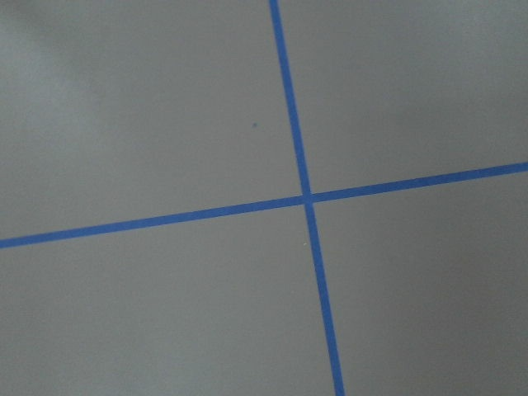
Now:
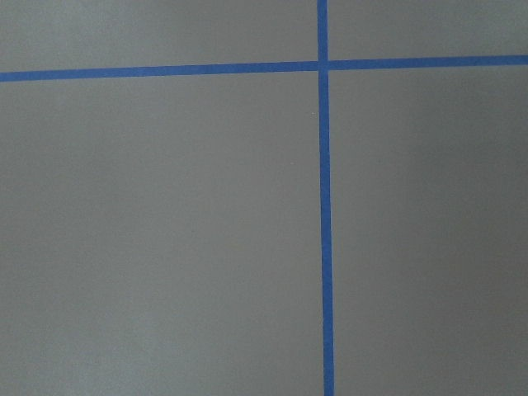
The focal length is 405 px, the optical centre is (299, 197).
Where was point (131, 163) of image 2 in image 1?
[105, 355]
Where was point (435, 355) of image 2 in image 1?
out of view
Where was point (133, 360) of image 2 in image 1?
out of view
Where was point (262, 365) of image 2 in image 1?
out of view
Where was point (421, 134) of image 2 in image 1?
[366, 282]
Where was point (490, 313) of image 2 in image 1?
out of view
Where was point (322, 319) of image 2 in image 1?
out of view
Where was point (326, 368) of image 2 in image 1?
out of view
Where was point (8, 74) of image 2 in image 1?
out of view
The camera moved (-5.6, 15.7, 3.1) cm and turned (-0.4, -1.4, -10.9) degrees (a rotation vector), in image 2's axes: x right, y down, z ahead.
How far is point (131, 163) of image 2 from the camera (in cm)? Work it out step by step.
In image 1: (105, 355)
Lens distortion: small
Corrected for the turn = (105, 355) rotated by (0.4, 1.4, 10.9) degrees = (92, 312)
Disparity in y = 312 - 163 = 149 px
Pixels from centre = 312 - 197 = 115 px
Depth = (focal length * move down - pixels from centre * move ahead) / disparity = (405 * 15.7 - 115 * 3.1) / 149 = (6358.5 - 356.5) / 149 = 6002 / 149 = 40.3 cm
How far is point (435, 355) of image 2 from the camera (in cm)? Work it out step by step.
In image 1: out of view, so can't triangulate
Estimated depth: about 37.7 cm
